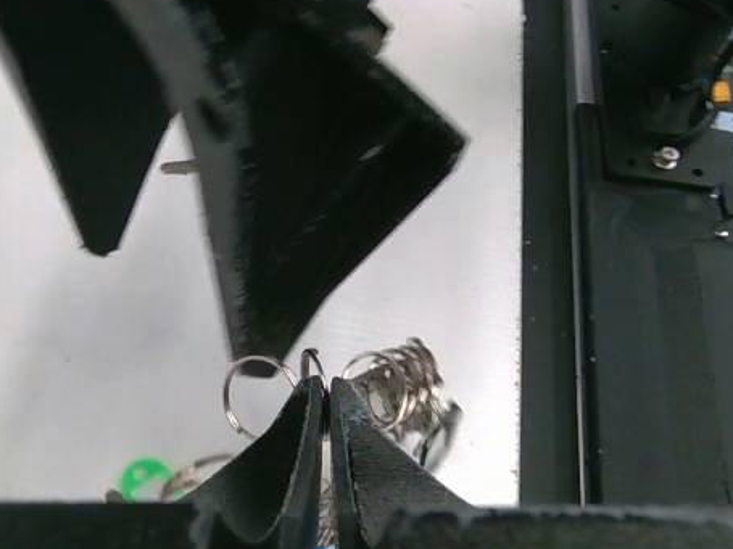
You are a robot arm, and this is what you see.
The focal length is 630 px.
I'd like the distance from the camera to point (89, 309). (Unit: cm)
31.3
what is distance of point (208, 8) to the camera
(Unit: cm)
10.2
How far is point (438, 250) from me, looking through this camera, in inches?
14.1
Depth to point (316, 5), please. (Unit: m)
0.110
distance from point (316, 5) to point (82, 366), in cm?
24.5
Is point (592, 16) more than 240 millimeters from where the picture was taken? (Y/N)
Y
